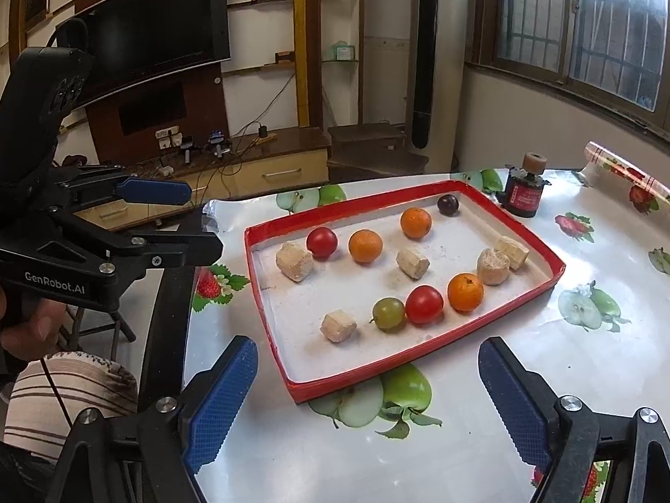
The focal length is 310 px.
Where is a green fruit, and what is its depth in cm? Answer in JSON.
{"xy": [387, 313], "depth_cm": 25.2}
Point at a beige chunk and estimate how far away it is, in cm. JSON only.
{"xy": [295, 260], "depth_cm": 29.1}
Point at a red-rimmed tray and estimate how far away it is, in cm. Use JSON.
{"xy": [314, 365], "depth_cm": 23.3}
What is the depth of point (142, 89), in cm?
142.0
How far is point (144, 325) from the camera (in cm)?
116.0
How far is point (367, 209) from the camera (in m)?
0.383
